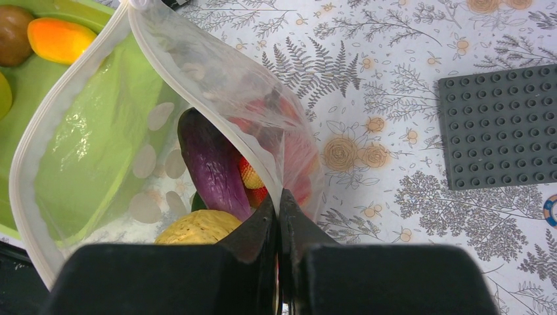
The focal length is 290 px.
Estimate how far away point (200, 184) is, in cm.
24.7
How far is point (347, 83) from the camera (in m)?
0.36
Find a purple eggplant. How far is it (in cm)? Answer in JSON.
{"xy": [213, 165], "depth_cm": 24.9}
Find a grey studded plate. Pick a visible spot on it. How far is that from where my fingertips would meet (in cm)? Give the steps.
Where the fingertips would meet: at (279, 195), depth ≈ 14.9 cm
Grey studded plate: at (502, 124), depth ≈ 30.7 cm
Forward = object depth - fingertip depth = 30.7 - 14.9 = 15.8 cm
Right of the fingertips ≈ 24.2 cm
Down from the fingertips ≈ -5.8 cm
Total distance = √(forward² + right² + down²) = √(15.8² + 24.2² + (-5.8)²) = 29.5 cm
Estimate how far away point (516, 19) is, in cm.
34.3
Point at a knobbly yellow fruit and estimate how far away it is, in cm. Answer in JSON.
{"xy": [196, 228], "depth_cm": 18.8}
